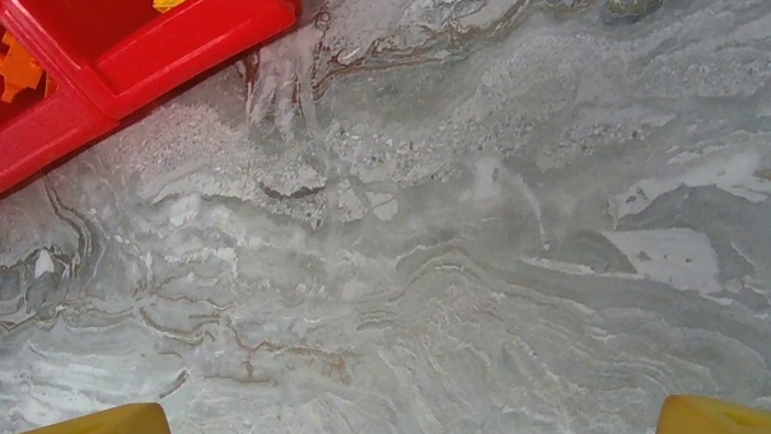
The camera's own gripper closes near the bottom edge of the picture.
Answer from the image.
Question: As viewed from the wrist camera, by how much is the red container at (115, 54) above or below the gripper's line?
Options: 5.0 centimeters up | 5.0 centimeters down
Answer: 5.0 centimeters up

Question: How far must the end effector move forward until its tips are level with the red container at (115, 54)?
Options: 18.3 centimeters | 30.8 centimeters | 51.6 centimeters
Answer: 18.3 centimeters

Question: In the photo, does the red container at (115, 54) appear to the left of the hand?
Options: No | Yes
Answer: Yes

